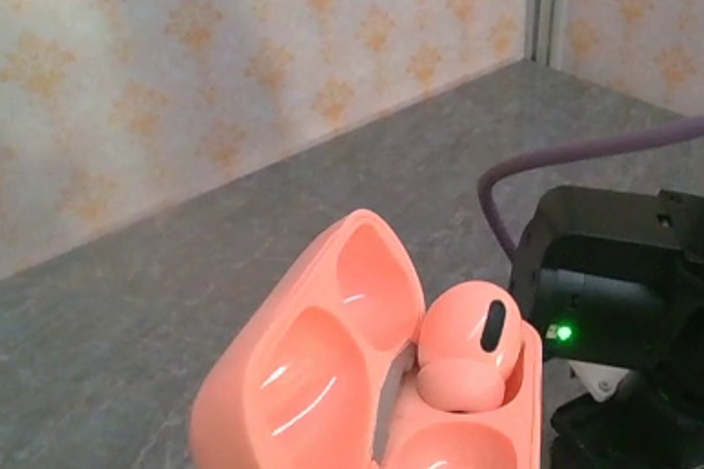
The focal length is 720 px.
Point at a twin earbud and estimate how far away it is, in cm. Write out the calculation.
Pixel: (468, 335)
Opposite edges: (419, 347), (519, 347)
Size in the image = 519 − 419 = 100 px
Physical size ≈ 1.4 cm
Distance from the camera = focal length × physical size / size in the image = 720 × 1.4 / 100 = 10.1 cm
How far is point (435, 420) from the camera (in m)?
0.092
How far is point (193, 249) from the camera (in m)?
0.648
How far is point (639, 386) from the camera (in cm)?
33.3
